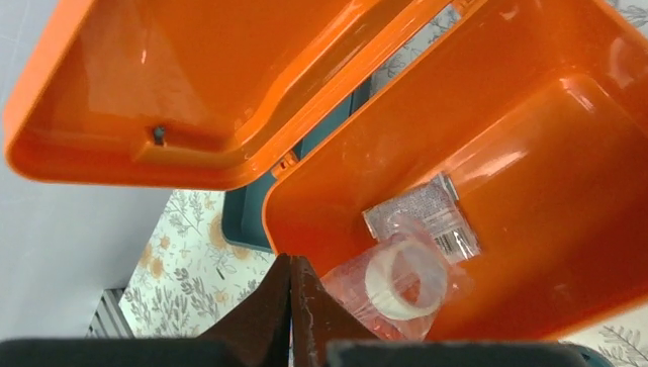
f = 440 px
Comparing how far pixel [236, 185] and pixel [123, 92] are from the camera, the nearer is pixel [123, 92].
The direct distance between pixel [174, 297] and pixel [494, 78] works out to 451 mm.
The vector from pixel [236, 185] to pixel [123, 92] has a length of 105 mm.
